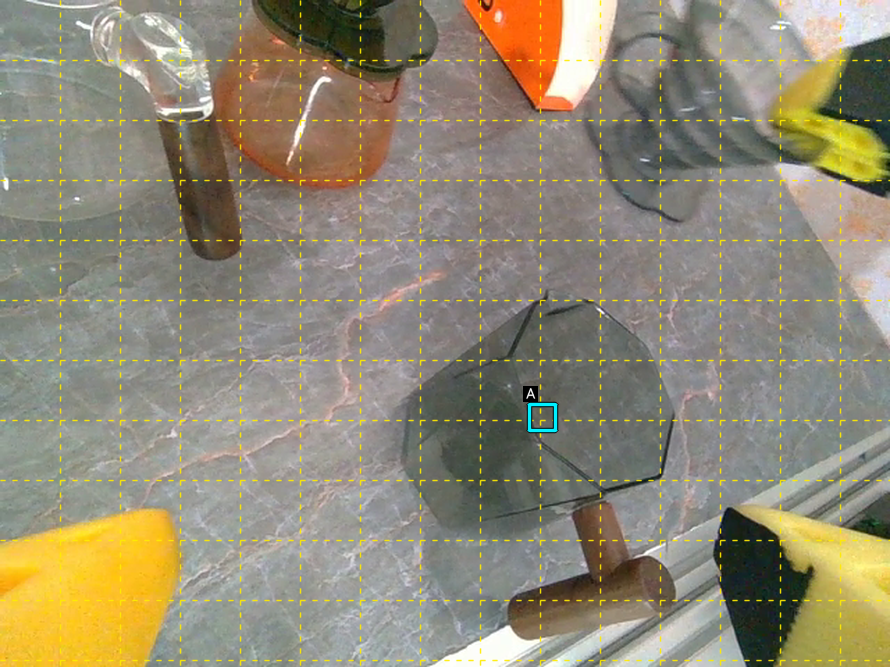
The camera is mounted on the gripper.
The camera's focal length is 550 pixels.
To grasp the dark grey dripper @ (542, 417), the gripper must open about 0.07m.
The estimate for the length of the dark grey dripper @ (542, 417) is 0.12m.
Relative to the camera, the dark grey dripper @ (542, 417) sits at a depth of 0.20m.
